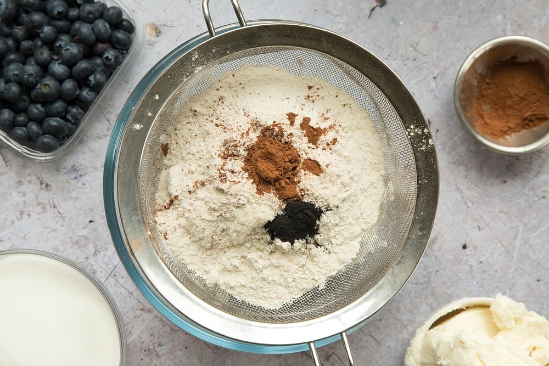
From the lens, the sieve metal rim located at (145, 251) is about 418 millimetres away.
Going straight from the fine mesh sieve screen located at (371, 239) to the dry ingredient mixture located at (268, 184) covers 88 millimetres.
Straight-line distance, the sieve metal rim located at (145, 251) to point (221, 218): 54 millimetres.
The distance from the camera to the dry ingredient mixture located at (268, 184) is 407 millimetres.
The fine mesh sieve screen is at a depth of 443 millimetres.
